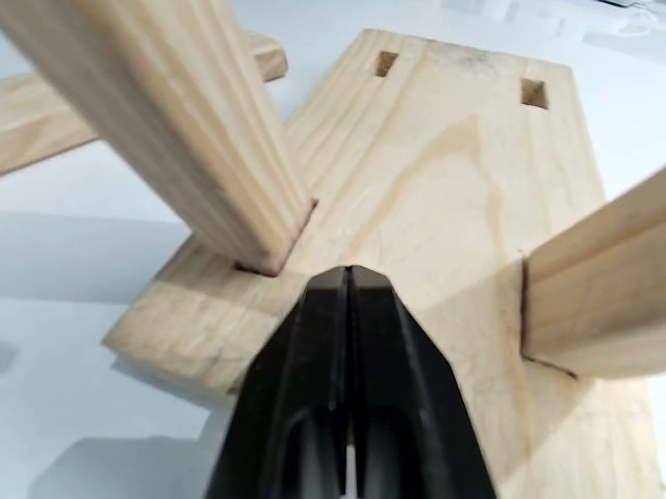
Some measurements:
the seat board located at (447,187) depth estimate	12.4 centimetres
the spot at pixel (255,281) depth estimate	9.9 centimetres
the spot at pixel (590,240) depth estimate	8.2 centimetres
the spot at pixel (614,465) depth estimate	7.8 centimetres
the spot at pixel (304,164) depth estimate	12.7 centimetres
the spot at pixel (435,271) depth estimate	10.4 centimetres
